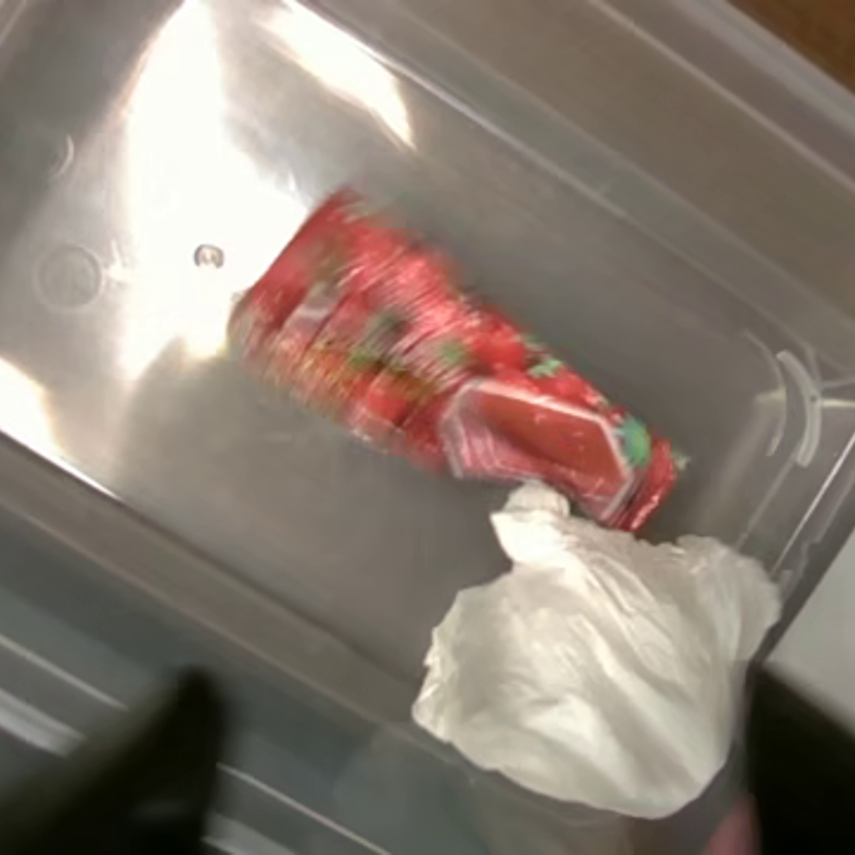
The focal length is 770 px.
- In a horizontally flipped copy of this photo, which side would the crumpled tissue be on compared with the red snack wrapper, left or right?
= left
- Suppose the picture is reflected across a vertical line. Would the crumpled tissue then sit to the left or right of the red snack wrapper?
= left
